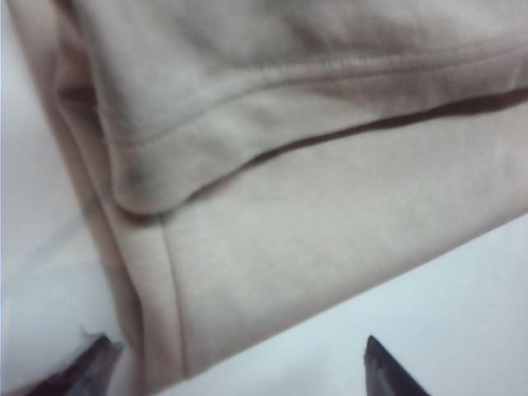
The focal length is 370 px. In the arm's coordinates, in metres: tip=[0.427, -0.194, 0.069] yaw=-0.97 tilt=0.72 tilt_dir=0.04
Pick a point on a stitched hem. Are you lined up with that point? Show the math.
Stitched hem: pixel (157, 289)
Where the gripper would land if it went straight down: (213, 330)
Gap right in the picture: about -0.017 m
Gap up in the picture: about 0.013 m
Picture right, in the arm's axes = (cos(yaw), sin(yaw)) = (cos(-0.97), sin(-0.97)) = (0.565, -0.825)
Picture up, in the arm's axes = (-sin(yaw), cos(yaw)) = (0.825, 0.565)
Move = gap right * picture right + gap up * picture up = -0.017 * (0.565, -0.825) + 0.013 * (0.825, 0.565) = (0.001, 0.021) m
New position = tip + move = (0.427, -0.194) + (0.001, 0.021) = (0.428, -0.173) m
Distance to move = sqrt(0.001^2 + 0.021^2) = 0.021 m
Lined up (within 0.02 m)? 0.021 >= 0.02, so no
